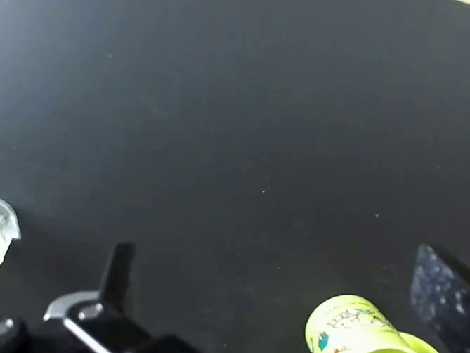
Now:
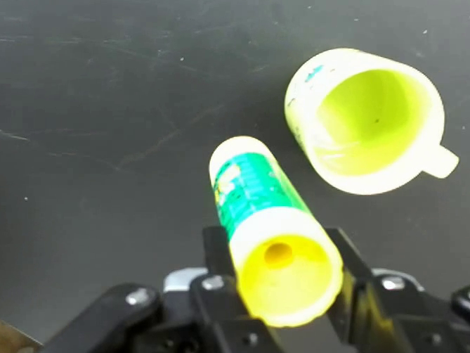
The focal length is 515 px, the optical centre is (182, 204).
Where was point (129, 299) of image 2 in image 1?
on the gripper
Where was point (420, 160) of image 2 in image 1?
out of view
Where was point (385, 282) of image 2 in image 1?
on the gripper
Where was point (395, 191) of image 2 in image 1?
out of view
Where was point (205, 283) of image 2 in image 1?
on the gripper
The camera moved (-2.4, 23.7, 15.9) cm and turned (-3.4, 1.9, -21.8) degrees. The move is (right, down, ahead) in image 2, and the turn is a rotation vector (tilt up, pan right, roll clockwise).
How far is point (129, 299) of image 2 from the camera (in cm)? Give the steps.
Match in image 1: it moves with the camera, so can't triangulate
Estimated depth ≈ 11.8 cm
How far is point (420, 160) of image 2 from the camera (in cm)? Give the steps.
Match in image 1: out of view, so can't triangulate
Estimated depth ≈ 33.9 cm
